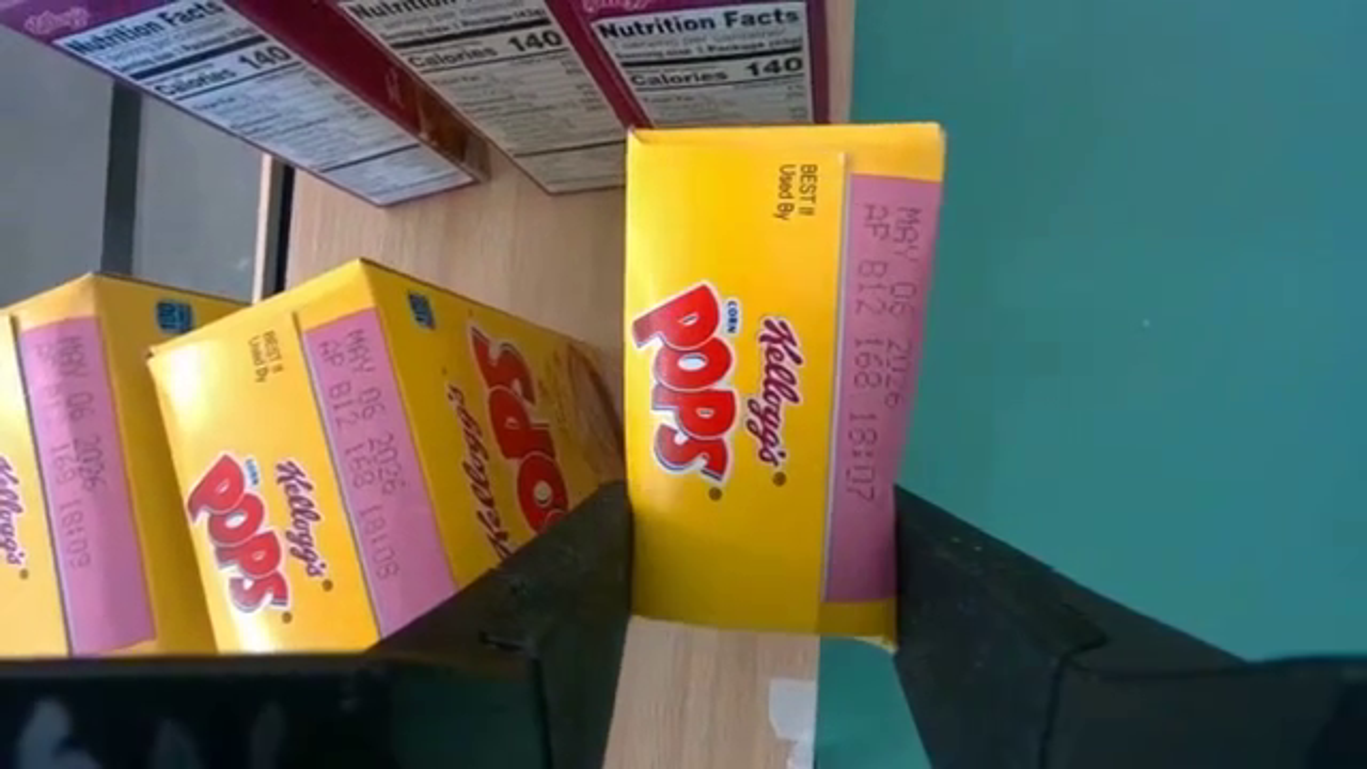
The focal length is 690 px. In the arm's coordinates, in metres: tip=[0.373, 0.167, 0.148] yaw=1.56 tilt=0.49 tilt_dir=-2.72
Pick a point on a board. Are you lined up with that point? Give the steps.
Board: pixel (530, 257)
Spot straight below the gripper: (753, 513)
Offset right in the picture: about -0.087 m
Offset up in the picture: about 0.075 m
Picture right, in the arm's axes = (cos(yaw), sin(yaw)) = (cos(1.56), sin(1.56)) = (0.011, 1.000)
Picture up, in the arm's axes = (-sin(yaw), cos(yaw)) = (-1.000, 0.011)
Move = offset right * picture right + offset up * picture up = -0.087 * (0.011, 1.000) + 0.075 * (-1.000, 0.011) = (-0.076, -0.086) m
New position = tip + move = (0.373, 0.167) + (-0.076, -0.086) = (0.297, 0.081) m
Length of the move = sqrt((-0.076)^2 + (-0.086)^2) = 0.115 m
Lined up (within 0.02 m)? 0.115 >= 0.02, so no
